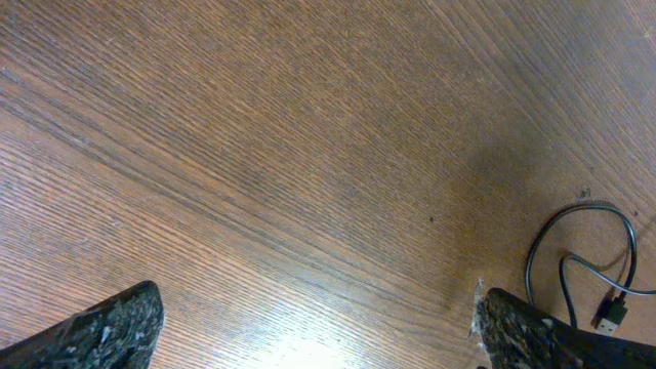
(1) Which way is the plug seen at (611, 312) from the fingertips, left or right, and how far?
[A] right: 249 millimeters
[B] left: 249 millimeters
Solution: [A]
(2) Along the approach axis, how far is the plug seen at (611, 312) ahead of the jaws?
[A] 529 millimeters
[B] 273 millimeters
[C] 141 millimeters
[D] 1026 millimeters
Solution: [C]
